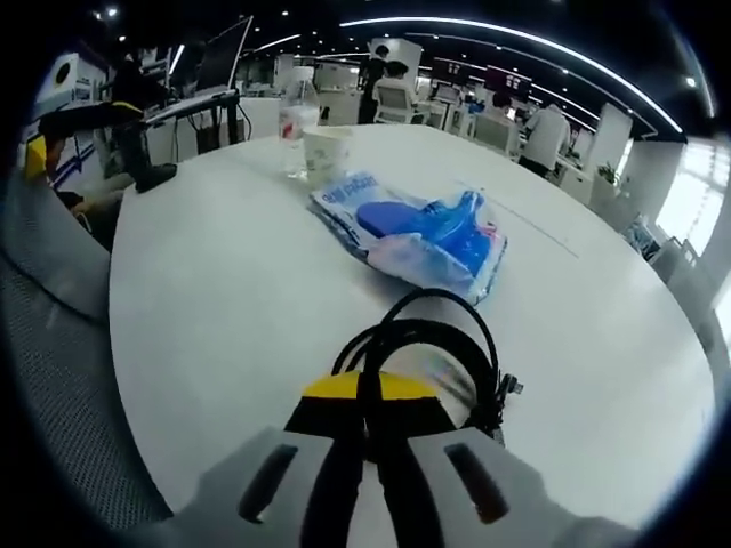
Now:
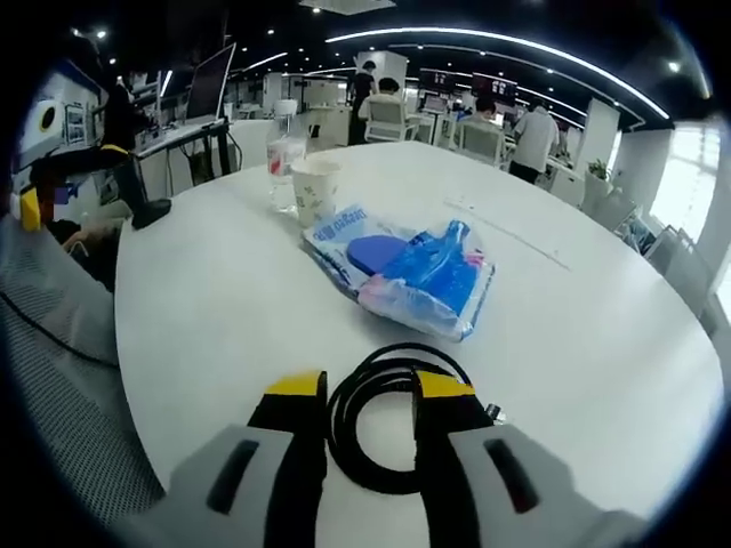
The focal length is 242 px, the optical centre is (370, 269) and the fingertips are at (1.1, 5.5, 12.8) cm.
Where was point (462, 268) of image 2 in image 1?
[474, 238]
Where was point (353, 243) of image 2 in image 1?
[363, 207]
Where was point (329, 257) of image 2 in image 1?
[338, 218]
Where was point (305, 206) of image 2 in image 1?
[315, 169]
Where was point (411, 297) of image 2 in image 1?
[427, 253]
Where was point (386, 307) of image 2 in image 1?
[399, 265]
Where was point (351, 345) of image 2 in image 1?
[359, 308]
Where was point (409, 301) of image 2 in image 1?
[424, 258]
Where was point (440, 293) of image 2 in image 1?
[455, 254]
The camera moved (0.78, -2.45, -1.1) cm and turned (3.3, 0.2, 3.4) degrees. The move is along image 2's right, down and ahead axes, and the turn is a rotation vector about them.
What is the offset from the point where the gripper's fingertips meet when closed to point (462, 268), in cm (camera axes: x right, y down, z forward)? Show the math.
Match in image 1: (474, 238)
Lens distortion: too large to triangulate
Depth by eye ≈ 23.3 cm
Right of the camera ≈ 9.3 cm
Down from the camera ≈ -0.1 cm
Offset = (right, down, depth) − fingertips = (9.3, -0.1, 23.3) − (1.1, 5.5, 12.8) = (8.2, -5.6, 10.5) cm
Between the fingers? no
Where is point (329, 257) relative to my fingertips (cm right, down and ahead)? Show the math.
Match in image 1: (338, 218)
Lens distortion: small
With the camera's turn undone = (338, 218) rotated by (-3.3, -0.2, -3.4) degrees = (335, 234)
Disparity in y = 234 − 257 = -23 px
Pixels from centre = 234 − 269 = -35 px
Depth = (focal length × move down − pixels from centre × move ahead) ÷ disparity = (242 × (-2.45) − (-35) × (-1.1)) ÷ (-23) = (-592.9 − 38.5) ÷ (-23) = -631.4 ÷ (-23) = 27.5 cm
Right of the camera = (x − centre x) × depth ÷ focal length = (329 − 370) × 27.5 ÷ 242 = -4.7 cm
Down from the camera = (y − centre y) × depth ÷ focal length = (257 − 269) × 27.5 ÷ 242 = -1.4 cm
Offset = (right, down, depth) − fingertips = (-4.7, -1.4, 27.5) − (1.1, 5.5, 12.8) = (-5.8, -6.9, 14.7) cm
Between the fingers? no
